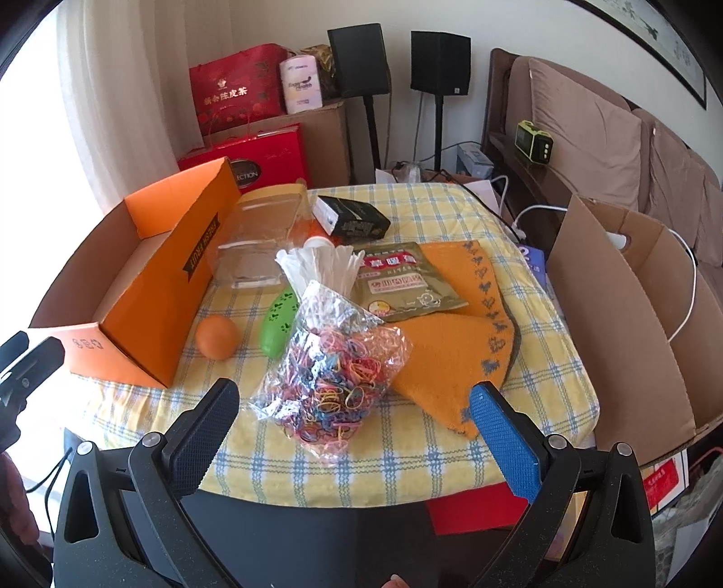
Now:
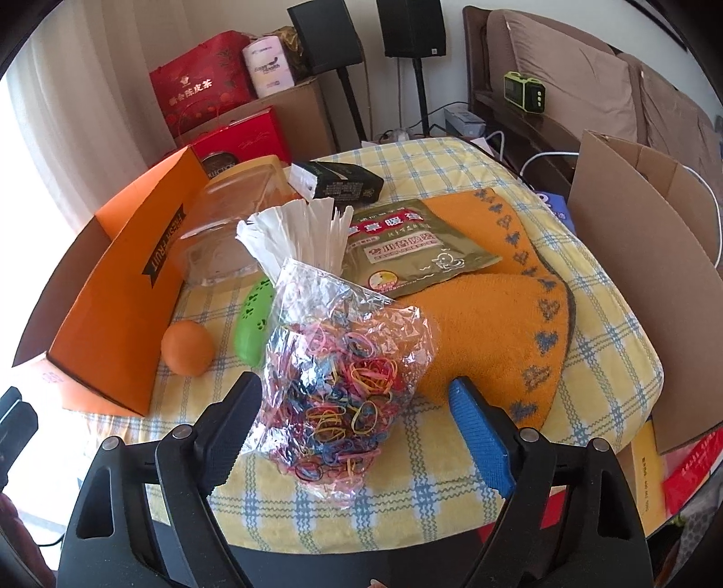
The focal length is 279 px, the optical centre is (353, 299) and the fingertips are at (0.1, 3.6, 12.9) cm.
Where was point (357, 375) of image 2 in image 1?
[353, 368]
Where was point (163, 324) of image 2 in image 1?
[192, 314]
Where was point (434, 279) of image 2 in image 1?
[415, 312]
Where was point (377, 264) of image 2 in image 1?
[376, 295]
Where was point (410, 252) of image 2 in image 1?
[402, 289]
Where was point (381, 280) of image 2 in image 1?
[378, 307]
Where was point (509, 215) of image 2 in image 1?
[485, 267]
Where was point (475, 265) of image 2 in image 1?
[447, 306]
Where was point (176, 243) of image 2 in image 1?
[211, 247]
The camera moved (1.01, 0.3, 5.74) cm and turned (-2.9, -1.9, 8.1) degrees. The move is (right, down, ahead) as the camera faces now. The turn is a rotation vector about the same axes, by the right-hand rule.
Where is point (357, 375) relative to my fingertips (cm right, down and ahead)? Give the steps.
Same point in image 1: (353, 368)
Lens distortion: small
Corrected for the turn = (353, 368) rotated by (2.9, 1.9, -8.1) degrees = (371, 352)
Shift in y = 352 - 375 = -23 px
Pixels from centre = 352 - 299 = 53 px
Depth = (focal length · move down - pixels from centre · move ahead) / shift = (279 · 0.3 - 53 · 5.74) / (-23) = (83.7 - 304.22) / (-23) = -220.52 / (-23) = 9.6 cm
Right of the camera = (x - centre x) · depth / focal length = (357 - 353) · 9.6 / 279 = 0.1 cm
Down from the camera = (y - centre y) · depth / focal length = (375 - 299) · 9.6 / 279 = 2.6 cm
From the fingertips = (right, down, depth) - fingertips = (0.1, 2.6, 9.6) - (0.1, 3.6, 12.9) = (0.0, -1.0, -3.3) cm
Between the fingers? maybe
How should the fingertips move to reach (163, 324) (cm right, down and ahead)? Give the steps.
Same point in image 1: (192, 314)
Lens distortion: too large to triangulate
Estimated depth ≈ 19.7 cm
Right of the camera ≈ -16.1 cm
Down from the camera ≈ 2.2 cm
From the fingertips = (right, down, depth) - fingertips = (-16.1, 2.2, 19.7) - (0.1, 3.6, 12.9) = (-16.2, -1.4, 6.8) cm
Between the fingers? no
